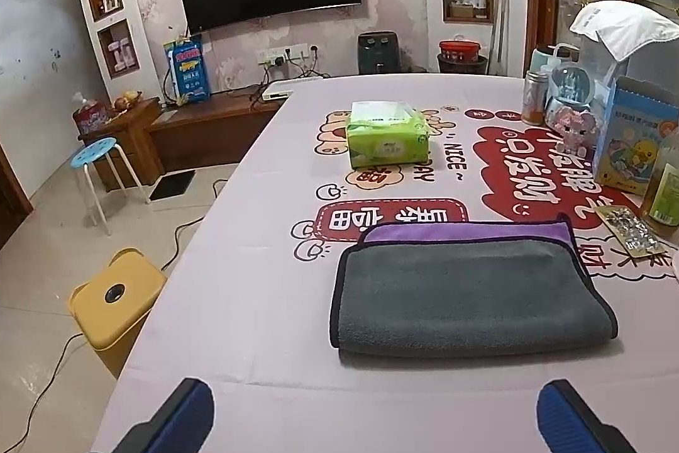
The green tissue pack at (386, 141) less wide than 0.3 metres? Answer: Yes.
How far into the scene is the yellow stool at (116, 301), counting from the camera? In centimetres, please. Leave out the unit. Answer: 88.7
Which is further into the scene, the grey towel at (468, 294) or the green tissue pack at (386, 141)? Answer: green tissue pack
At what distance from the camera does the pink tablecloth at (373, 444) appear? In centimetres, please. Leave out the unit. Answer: 31.8
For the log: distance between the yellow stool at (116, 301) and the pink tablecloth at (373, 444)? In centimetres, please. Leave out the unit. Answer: 90.1
